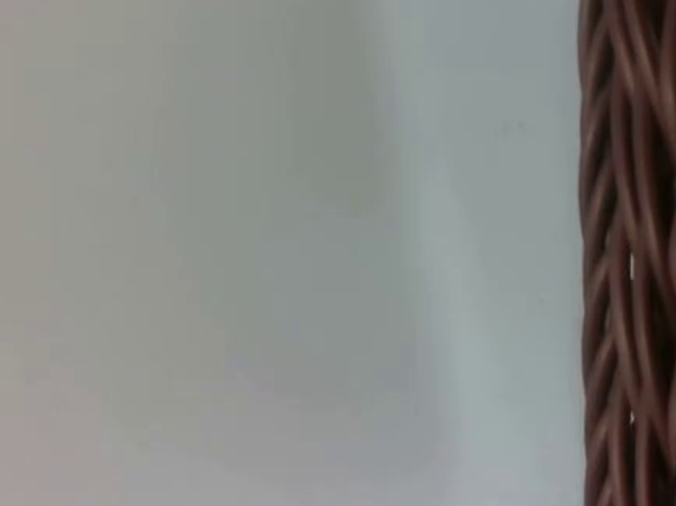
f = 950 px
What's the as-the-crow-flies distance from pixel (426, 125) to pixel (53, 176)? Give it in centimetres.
roughly 15.7 cm
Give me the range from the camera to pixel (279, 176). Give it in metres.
roughly 0.397 m
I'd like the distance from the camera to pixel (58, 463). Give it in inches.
roughly 14.2 in
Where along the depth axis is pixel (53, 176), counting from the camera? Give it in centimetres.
roughly 36.9 cm
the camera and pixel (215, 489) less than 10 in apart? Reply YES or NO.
NO
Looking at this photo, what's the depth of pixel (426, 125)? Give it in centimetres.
roughly 42.1 cm
